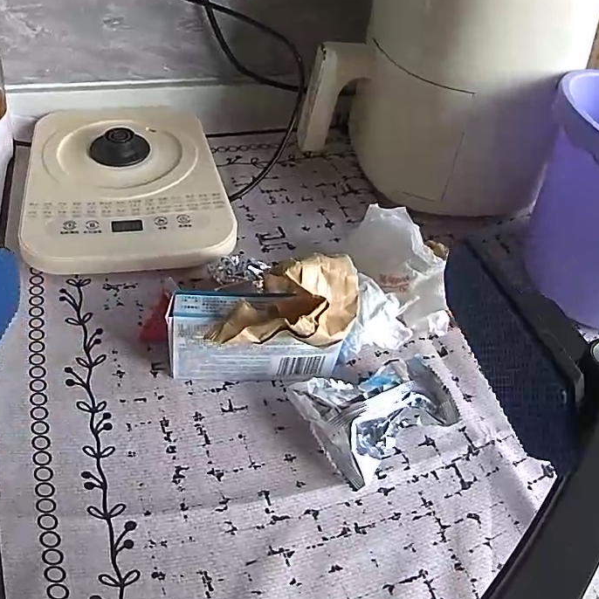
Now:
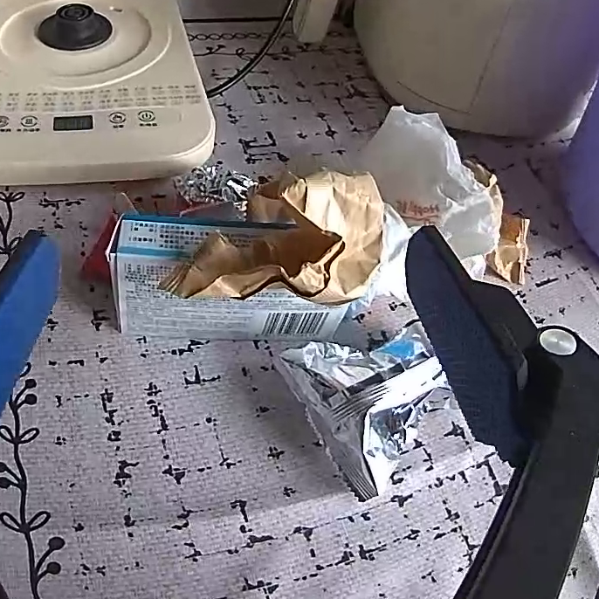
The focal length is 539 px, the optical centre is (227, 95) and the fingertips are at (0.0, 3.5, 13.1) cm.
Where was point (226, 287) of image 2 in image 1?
[249, 335]
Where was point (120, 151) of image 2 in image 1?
[165, 246]
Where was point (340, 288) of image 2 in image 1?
[326, 332]
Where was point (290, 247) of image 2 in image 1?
[292, 307]
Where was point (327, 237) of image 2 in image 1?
[316, 299]
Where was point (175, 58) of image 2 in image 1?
[202, 171]
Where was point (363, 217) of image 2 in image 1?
[343, 286]
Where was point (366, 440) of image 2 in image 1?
[353, 442]
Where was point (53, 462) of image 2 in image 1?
[126, 469]
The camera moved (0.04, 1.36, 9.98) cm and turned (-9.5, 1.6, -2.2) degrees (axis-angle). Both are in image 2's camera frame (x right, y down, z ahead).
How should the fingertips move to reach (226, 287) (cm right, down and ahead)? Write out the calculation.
In image 1: (249, 335)
Lens distortion: too large to triangulate
Estimated depth ≈ 18.7 cm
Right of the camera ≈ 0.0 cm
Down from the camera ≈ 7.0 cm
From the fingertips = (right, down, depth) − fingertips = (0.0, 7.0, 18.7) − (0.0, 3.5, 13.1) = (0.0, 3.5, 5.6) cm
Is that point where the fingertips would close? no
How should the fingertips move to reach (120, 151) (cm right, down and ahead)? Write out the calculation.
In image 1: (165, 246)
Lens distortion: small
With the camera's turn undone = (165, 246) rotated by (9.5, -1.6, 2.2) degrees = (148, 151)
Disparity in x = 148 − 120 = 28 px
Pixels from centre = 148 − 227 = -79 px
Depth = (focal length × move right − pixels from centre × move ahead) ÷ disparity = (539 × 0.04 − (-79) × 9.98) ÷ 28 = (21.56 − (-788.42)) ÷ 28 = 809.98 ÷ 28 = 28.9 cm
Right of the camera = (x − centre x) × depth ÷ focal length = (120 − 227) × 28.9 ÷ 539 = -5.7 cm
Down from the camera = (y − centre y) × depth ÷ focal length = (151 − 95) × 28.9 ÷ 539 = 3.0 cm
From the fingertips = (right, down, depth) − fingertips = (-5.7, 3.0, 28.9) − (0.0, 3.5, 13.1) = (-5.7, -0.5, 15.8) cm
Is that point where the fingertips would close? no
